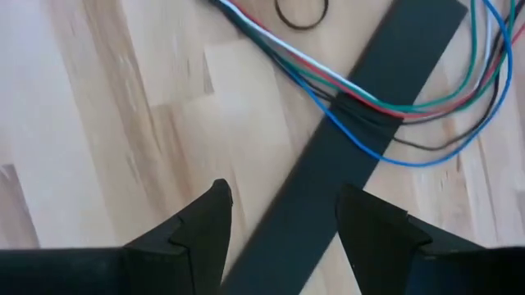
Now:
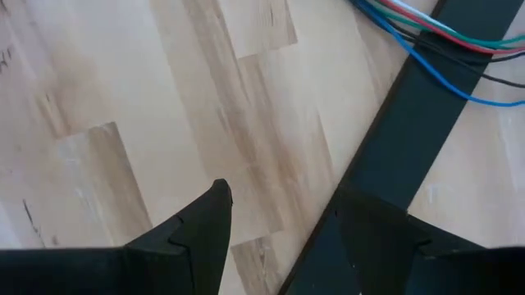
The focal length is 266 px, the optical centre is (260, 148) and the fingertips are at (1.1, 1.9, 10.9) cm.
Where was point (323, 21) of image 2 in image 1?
[241, 74]
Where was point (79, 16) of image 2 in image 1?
out of view
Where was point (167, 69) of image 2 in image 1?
[75, 113]
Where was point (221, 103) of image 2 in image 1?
[132, 151]
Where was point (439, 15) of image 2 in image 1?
[354, 77]
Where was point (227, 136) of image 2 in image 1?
[136, 183]
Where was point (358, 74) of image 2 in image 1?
[275, 129]
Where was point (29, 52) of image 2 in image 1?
out of view
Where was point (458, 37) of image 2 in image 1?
[371, 100]
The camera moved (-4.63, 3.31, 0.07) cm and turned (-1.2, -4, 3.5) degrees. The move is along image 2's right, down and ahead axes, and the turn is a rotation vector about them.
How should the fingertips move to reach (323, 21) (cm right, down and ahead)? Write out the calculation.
Same point in image 1: (241, 74)
Lens distortion: small
With the camera's turn undone = (241, 74) rotated by (1.2, 4, -3.5) degrees = (255, 69)
Disparity in x = 255 - 323 = -68 px
Pixels from centre = 255 - 260 = -5 px
Depth = (focal length * move right - pixels from centre * move ahead) / disparity = (266 * (-4.63) - (-5) * 0.07) / (-68) = (-1231.58 - (-0.35)) / (-68) = -1231.23 / (-68) = 18.1 cm
Right of the camera = (x - centre x) * depth / focal length = (323 - 260) * 18.1 / 266 = 4.3 cm
Down from the camera = (y - centre y) * depth / focal length = (21 - 148) * 18.1 / 266 = -8.6 cm
Offset = (right, down, depth) - fingertips = (4.3, -8.6, 18.1) - (1.1, 1.9, 10.9) = (3.2, -10.5, 7.2) cm
Would the fingertips close on that exact spot? no
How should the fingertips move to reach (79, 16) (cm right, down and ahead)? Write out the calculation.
Same point in image 1: out of view, so can't triangulate
Depth by eye ~ 16.8 cm
Right of the camera ~ -11.6 cm
Down from the camera ~ -8.4 cm
Offset = (right, down, depth) - fingertips = (-11.6, -8.4, 16.8) - (1.1, 1.9, 10.9) = (-12.7, -10.3, 5.9) cm
Would the fingertips close on that exact spot? no
